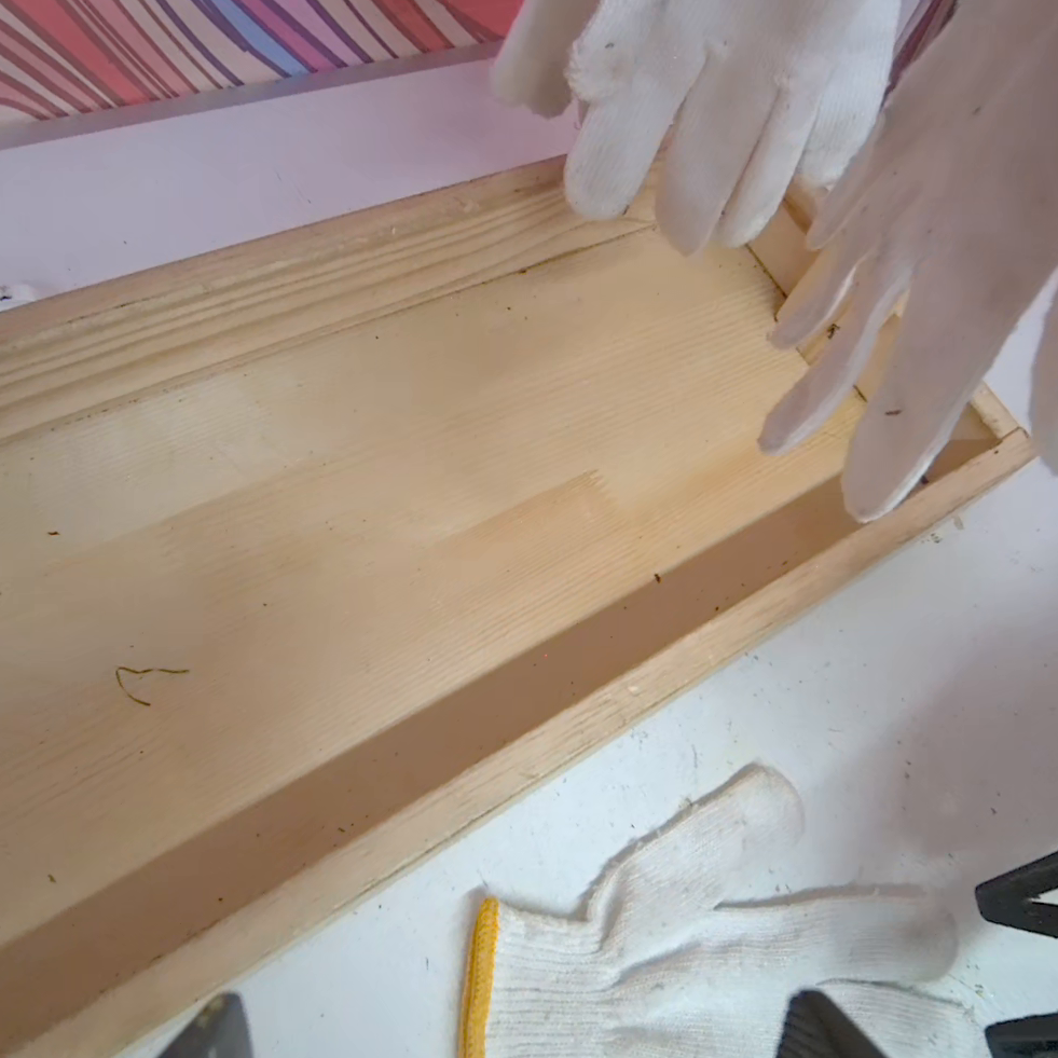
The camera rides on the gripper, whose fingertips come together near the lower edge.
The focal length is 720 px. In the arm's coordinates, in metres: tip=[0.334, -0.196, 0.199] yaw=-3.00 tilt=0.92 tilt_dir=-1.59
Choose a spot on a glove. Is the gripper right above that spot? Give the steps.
Glove: pixel (624, 1007)
Going straight down, the gripper lands at: (411, 1004)
Error right in the picture ≈ 0.080 m
Error up in the picture ≈ -0.001 m
Picture right, in the arm's axes = (cos(yaw), sin(yaw)) = (cos(-3.00), sin(-3.00)) = (-0.990, -0.141)
Picture up, in the arm's axes = (-sin(yaw), cos(yaw)) = (0.141, -0.990)
Move = error right * picture right + error up * picture up = 0.080 * (-0.990, -0.141) + (-0.001) * (0.141, -0.990) = (-0.079, -0.010) m
Goal = tip + move = (0.334, -0.196) + (-0.079, -0.010) = (0.255, -0.206) m
Length of the move = sqrt((-0.079)^2 + (-0.010)^2) = 0.080 m
Lined up (within 0.02 m)? 0.080 >= 0.02, so no
